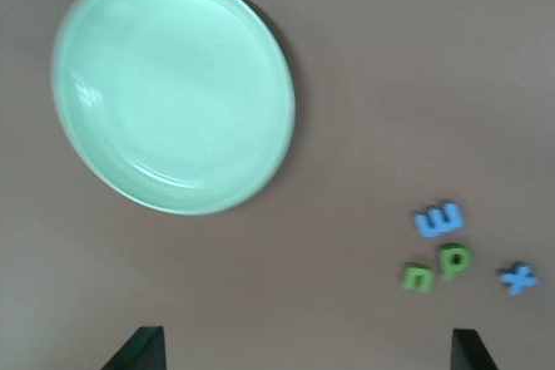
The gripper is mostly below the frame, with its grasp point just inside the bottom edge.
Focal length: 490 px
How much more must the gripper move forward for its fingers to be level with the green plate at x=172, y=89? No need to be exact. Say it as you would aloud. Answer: Twenty-six centimetres
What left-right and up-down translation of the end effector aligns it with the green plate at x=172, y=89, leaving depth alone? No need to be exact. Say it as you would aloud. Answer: Left: thirteen centimetres, then up: eleven centimetres
